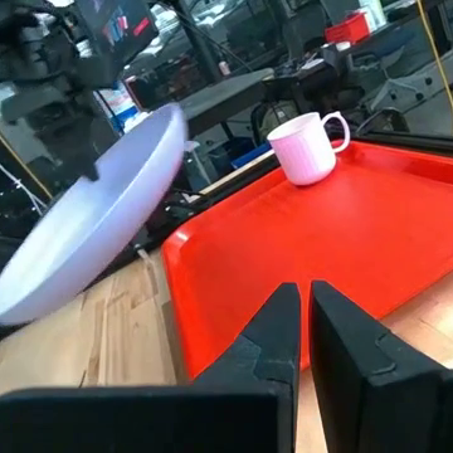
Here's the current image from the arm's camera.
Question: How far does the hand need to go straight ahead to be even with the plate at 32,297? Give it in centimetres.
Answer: Approximately 16.3 cm.

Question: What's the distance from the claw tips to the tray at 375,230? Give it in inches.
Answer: roughly 14.3 in

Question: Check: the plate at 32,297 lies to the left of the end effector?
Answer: yes

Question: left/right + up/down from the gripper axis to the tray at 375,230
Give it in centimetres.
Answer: 11.4 cm right and 10.6 cm down.

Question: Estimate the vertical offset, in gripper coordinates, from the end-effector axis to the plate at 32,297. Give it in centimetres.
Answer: 9.6 cm down.

